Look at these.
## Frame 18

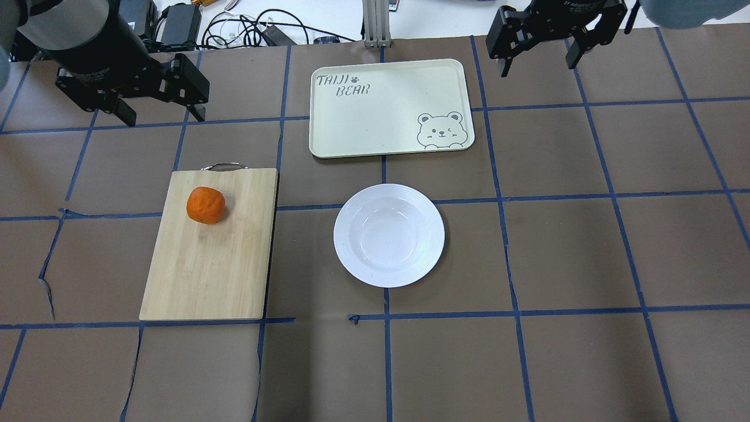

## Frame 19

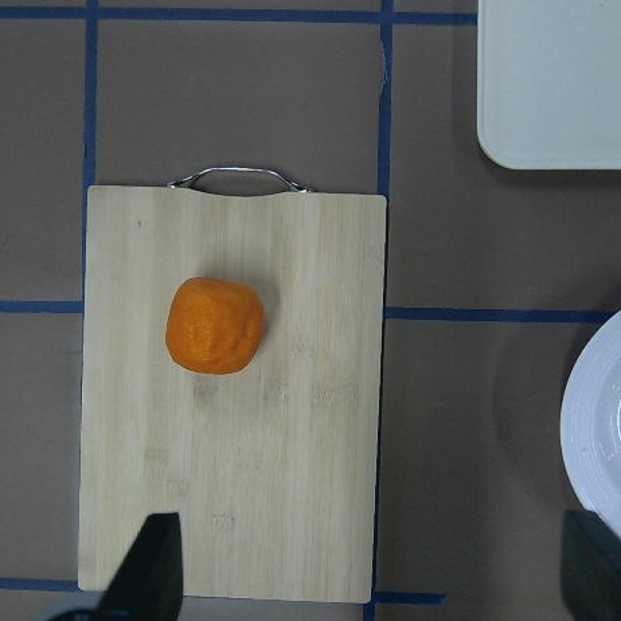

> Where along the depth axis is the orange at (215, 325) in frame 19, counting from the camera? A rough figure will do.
Approx. 0.44 m
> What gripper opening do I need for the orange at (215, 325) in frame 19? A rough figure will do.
Approx. 0.07 m
